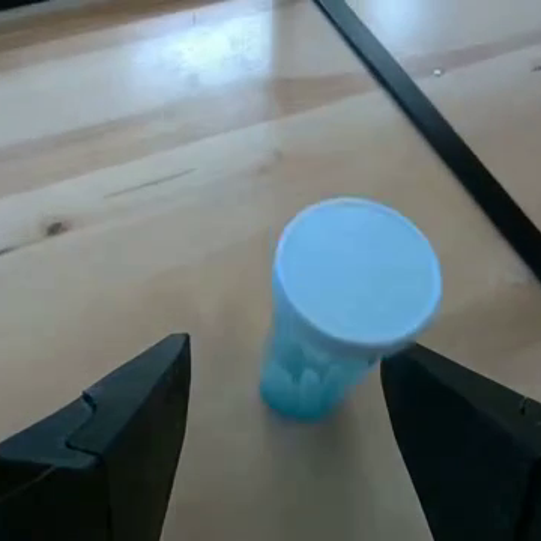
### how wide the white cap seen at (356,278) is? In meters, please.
Somewhere near 0.026 m.

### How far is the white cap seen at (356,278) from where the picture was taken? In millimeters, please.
I'd say 76 mm.

